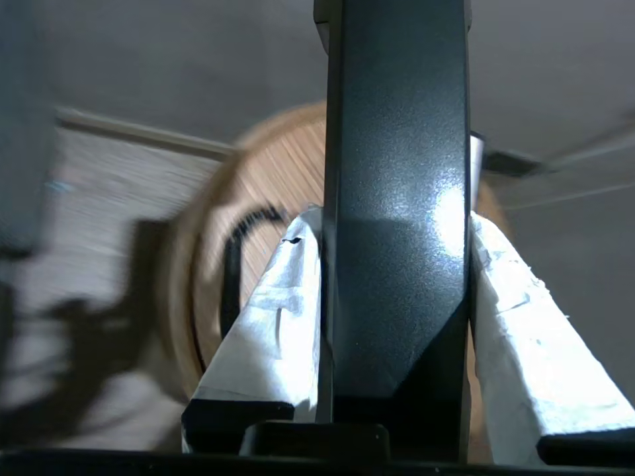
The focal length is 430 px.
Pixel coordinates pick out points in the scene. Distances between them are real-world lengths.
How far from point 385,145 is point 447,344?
0.04 metres

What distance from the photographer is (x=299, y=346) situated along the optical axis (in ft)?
0.24

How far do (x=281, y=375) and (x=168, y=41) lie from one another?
1.865 ft

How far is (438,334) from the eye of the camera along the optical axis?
8.9 centimetres

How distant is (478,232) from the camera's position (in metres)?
0.09

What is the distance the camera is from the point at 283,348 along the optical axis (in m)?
0.07

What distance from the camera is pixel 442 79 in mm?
95

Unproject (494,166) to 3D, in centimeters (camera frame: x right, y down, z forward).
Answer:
(38.6, -15.4, 89.2)

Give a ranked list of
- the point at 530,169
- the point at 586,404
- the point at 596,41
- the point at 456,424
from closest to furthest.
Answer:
the point at 586,404
the point at 456,424
the point at 596,41
the point at 530,169

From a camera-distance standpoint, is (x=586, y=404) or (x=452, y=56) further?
(x=452, y=56)

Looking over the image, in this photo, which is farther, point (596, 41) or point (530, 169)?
point (530, 169)

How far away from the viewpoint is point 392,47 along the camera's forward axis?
0.317 ft

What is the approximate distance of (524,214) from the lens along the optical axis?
1.18 m

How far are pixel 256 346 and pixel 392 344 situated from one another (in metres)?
0.03

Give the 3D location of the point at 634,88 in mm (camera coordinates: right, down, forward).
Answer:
(422, -200, 530)

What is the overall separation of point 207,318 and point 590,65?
52.4cm

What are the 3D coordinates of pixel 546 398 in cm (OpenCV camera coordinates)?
(3.3, 2.3, 5.9)

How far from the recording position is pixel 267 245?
40.2 centimetres

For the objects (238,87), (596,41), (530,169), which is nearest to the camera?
(596,41)

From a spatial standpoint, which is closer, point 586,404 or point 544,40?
point 586,404

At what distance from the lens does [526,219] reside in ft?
3.84

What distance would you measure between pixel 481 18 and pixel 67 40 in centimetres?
49.4

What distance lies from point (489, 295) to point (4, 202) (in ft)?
1.57
